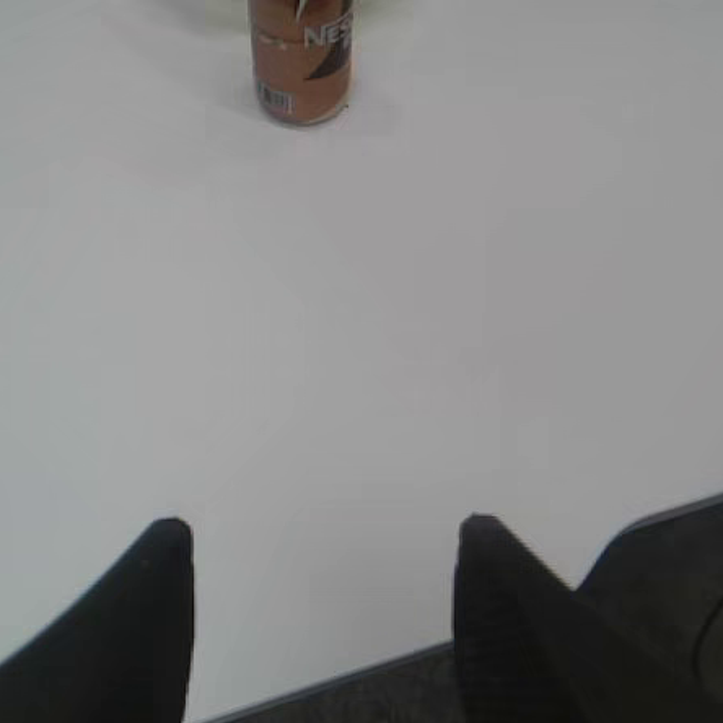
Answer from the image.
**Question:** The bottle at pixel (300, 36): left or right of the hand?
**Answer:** left

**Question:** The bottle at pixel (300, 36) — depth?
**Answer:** 17.0 inches

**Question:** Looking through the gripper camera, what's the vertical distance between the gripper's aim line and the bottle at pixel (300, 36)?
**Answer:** 3.2 inches up

